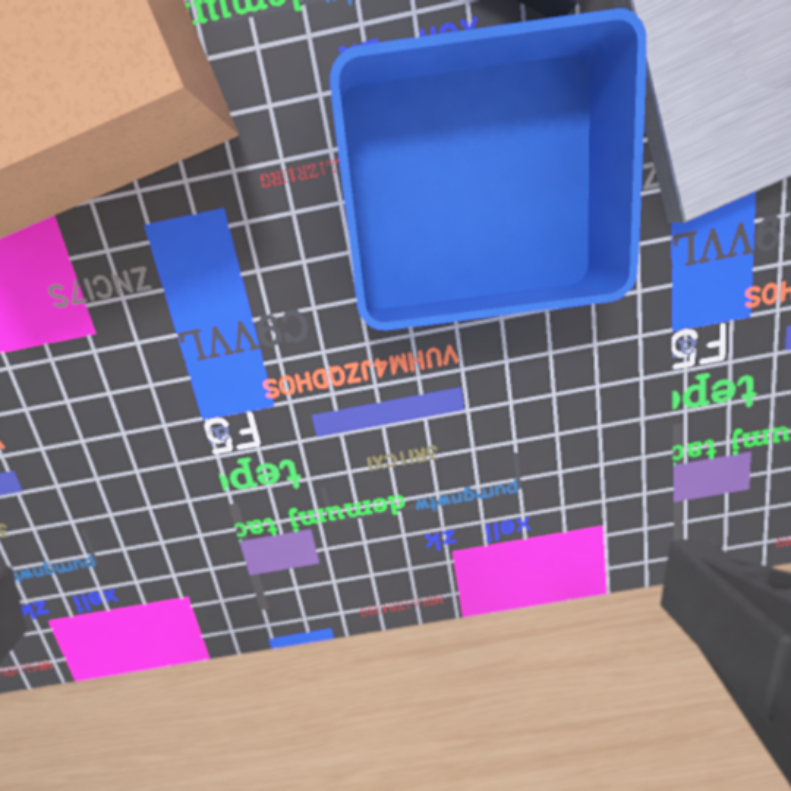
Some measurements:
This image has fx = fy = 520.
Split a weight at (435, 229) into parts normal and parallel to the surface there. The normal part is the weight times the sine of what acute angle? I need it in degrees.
90 degrees.

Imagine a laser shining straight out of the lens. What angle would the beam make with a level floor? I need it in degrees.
72 degrees.

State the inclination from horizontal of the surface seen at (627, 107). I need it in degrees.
90 degrees.

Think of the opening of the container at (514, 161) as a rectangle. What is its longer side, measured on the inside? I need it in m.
0.072 meters.

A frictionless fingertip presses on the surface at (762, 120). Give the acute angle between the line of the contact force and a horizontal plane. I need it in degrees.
90 degrees.

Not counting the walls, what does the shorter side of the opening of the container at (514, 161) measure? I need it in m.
0.065 meters.

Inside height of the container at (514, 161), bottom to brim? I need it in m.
0.026 meters.

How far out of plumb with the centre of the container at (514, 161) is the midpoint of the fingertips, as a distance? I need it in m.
0.077 meters.

